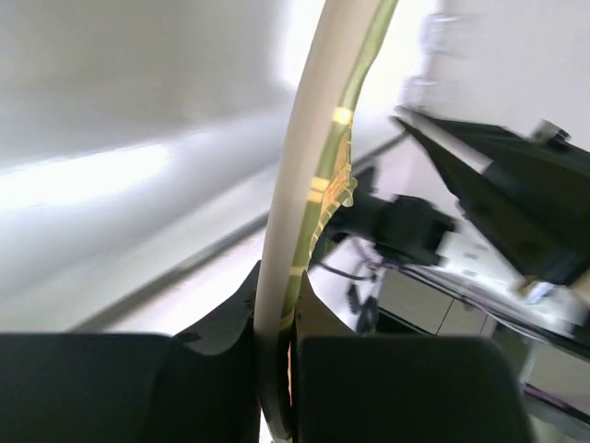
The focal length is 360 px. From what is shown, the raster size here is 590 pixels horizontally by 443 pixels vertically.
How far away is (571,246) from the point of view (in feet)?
0.586

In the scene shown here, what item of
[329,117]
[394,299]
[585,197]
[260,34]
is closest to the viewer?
[329,117]

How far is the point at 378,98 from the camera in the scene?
0.516 m

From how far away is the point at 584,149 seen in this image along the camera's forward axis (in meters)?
0.559

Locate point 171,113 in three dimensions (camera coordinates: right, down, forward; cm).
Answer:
(-8.5, -7.6, 24.8)

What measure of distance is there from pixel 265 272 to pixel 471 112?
67.6 cm

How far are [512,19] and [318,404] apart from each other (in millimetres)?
699

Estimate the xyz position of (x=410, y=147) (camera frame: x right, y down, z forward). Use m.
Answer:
(0.224, -0.151, 0.701)

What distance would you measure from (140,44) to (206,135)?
8.1 centimetres

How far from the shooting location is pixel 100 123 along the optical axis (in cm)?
21.0

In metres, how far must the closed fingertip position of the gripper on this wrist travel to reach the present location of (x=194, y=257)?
0.191

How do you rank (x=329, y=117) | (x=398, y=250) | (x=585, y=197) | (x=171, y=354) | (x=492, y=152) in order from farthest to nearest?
(x=398, y=250) → (x=492, y=152) → (x=585, y=197) → (x=329, y=117) → (x=171, y=354)

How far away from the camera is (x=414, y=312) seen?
11.371ft

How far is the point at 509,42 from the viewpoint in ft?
1.850

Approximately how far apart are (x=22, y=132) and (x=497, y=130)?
276mm

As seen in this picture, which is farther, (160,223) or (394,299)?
(394,299)

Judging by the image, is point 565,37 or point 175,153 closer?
point 175,153

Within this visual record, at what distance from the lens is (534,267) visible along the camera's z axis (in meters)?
0.188

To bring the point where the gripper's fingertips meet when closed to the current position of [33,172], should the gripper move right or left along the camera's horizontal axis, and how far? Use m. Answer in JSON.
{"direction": "left", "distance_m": 0.133}

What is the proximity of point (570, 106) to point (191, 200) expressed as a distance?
591mm

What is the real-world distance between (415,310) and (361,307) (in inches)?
113.08

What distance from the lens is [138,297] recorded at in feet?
0.924

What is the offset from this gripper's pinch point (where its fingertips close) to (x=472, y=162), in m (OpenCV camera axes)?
(0.111, -0.053, 0.063)

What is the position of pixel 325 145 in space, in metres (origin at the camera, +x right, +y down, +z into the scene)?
(0.006, -0.014, 0.065)

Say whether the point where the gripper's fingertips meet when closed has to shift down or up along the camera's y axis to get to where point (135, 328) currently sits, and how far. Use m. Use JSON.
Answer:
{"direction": "down", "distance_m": 0.065}

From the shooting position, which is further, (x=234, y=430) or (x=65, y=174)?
(x=65, y=174)

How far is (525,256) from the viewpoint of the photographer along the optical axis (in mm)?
192
